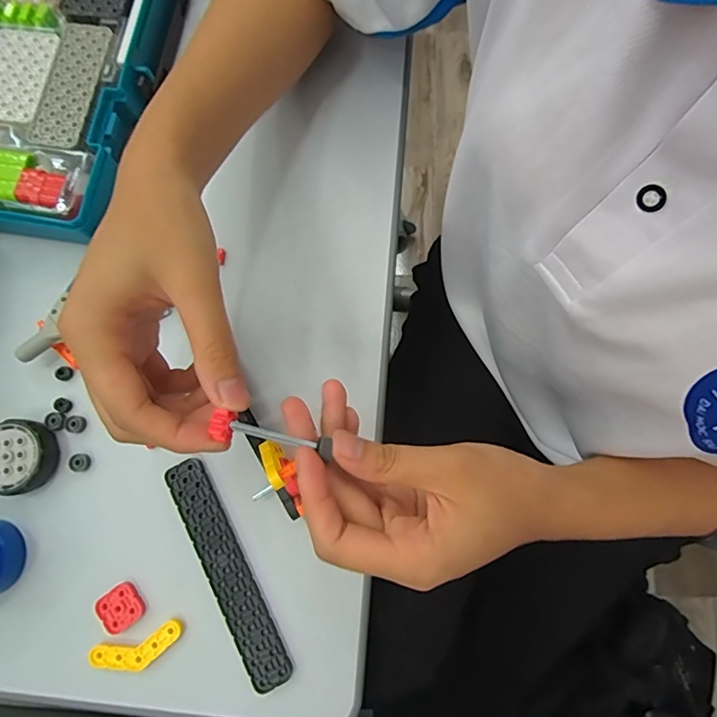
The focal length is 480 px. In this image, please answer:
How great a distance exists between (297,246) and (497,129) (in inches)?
6.72

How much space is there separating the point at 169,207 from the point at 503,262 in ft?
0.60

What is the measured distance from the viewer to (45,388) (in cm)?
34.1

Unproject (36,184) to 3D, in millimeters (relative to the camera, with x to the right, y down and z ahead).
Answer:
(-222, -120, 330)

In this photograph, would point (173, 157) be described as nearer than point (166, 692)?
Yes

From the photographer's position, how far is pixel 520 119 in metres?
0.22

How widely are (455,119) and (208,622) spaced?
1.10 meters

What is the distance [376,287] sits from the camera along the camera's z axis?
0.35 metres

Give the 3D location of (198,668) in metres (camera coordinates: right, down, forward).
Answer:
(-0.100, 0.194, 0.301)

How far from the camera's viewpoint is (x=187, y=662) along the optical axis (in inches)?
11.90

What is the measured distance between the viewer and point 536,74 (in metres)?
0.21

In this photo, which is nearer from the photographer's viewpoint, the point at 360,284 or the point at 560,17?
the point at 560,17

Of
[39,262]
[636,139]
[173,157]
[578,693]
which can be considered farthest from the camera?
[578,693]

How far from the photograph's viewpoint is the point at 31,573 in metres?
0.32

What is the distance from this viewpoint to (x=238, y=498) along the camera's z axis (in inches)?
12.69

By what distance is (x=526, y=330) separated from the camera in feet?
1.01

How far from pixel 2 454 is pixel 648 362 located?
1.261 feet

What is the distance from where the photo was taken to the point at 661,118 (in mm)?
179

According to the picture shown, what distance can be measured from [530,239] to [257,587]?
0.27 metres

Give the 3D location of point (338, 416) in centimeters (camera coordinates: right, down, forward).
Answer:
(-1.0, 2.9, 24.1)

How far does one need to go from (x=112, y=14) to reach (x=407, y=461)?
1.287 feet

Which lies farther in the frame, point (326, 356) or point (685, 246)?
point (326, 356)

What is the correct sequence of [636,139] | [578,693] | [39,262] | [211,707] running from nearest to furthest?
[636,139] < [211,707] < [39,262] < [578,693]
